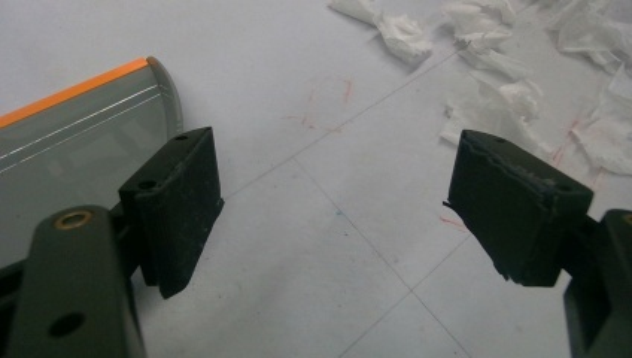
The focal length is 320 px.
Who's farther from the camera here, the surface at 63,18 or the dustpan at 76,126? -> The surface at 63,18
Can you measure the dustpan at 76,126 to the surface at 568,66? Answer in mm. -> 319 mm
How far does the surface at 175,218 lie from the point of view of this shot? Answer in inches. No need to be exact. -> 3 in
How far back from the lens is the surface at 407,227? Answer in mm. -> 164 mm
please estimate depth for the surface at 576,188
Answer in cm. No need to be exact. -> 7 cm
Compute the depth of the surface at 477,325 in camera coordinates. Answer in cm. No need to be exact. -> 14 cm
